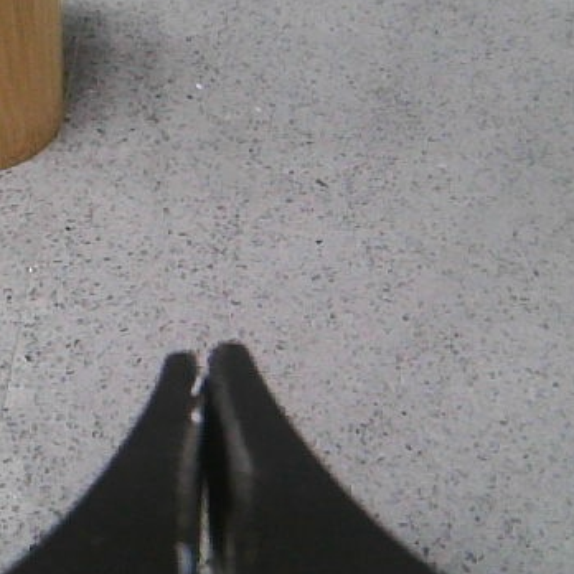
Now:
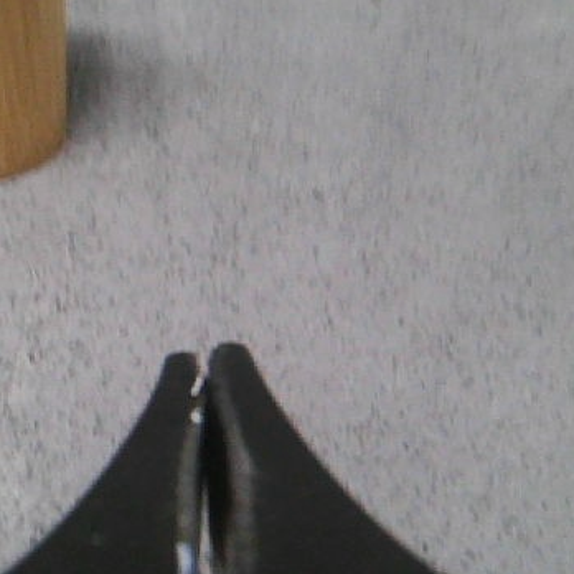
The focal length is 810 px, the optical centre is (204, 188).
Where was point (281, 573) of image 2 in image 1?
on the gripper
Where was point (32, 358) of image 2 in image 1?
[29, 358]
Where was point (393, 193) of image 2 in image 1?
[398, 181]
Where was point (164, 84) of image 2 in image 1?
[163, 66]
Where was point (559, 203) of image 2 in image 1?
[568, 190]
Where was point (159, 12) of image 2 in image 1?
out of view
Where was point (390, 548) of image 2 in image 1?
on the gripper
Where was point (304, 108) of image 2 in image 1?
[307, 90]
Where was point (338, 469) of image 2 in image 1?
[340, 472]
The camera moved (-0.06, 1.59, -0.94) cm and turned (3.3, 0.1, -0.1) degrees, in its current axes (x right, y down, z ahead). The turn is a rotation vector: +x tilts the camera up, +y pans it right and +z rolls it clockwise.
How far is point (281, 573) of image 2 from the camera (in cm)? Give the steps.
Match in image 1: it moves with the camera, so can't triangulate
Estimated depth: about 6.4 cm
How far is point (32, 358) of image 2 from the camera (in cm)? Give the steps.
Match in image 1: (29, 358)
Lens distortion: small
Corrected for the turn = (29, 358) rotated by (-3.3, -0.1, 0.1) degrees = (25, 407)
Parallax in y = 407 - 358 = 49 px
Pixels from centre = 407 - 188 = 219 px
Depth = (focal length * move down - pixels from centre * move ahead) / parallax = (810 * 1.59 - 219 * (-0.94)) / 49 = (1287.9 - (-205.86)) / 49 = 1493.76 / 49 = 30.5 cm
